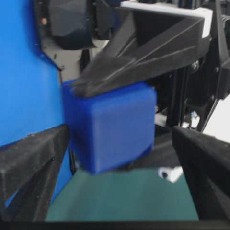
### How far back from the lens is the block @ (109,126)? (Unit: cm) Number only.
16

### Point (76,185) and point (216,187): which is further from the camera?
point (76,185)

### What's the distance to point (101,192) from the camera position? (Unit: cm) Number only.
70

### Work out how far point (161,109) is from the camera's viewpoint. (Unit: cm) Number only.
26

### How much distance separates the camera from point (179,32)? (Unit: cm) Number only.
18

